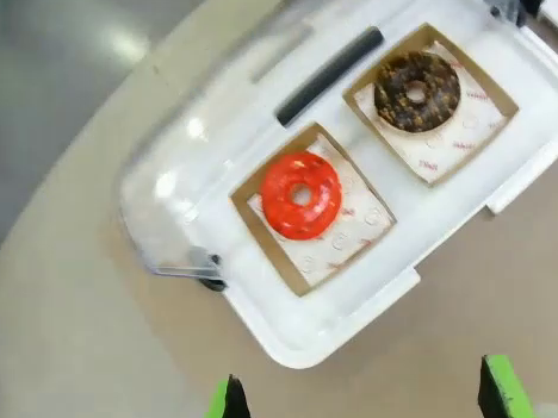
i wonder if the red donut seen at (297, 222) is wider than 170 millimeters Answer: Nope
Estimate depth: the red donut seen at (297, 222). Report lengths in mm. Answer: 450 millimeters
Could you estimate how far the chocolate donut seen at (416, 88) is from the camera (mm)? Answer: 427 millimeters
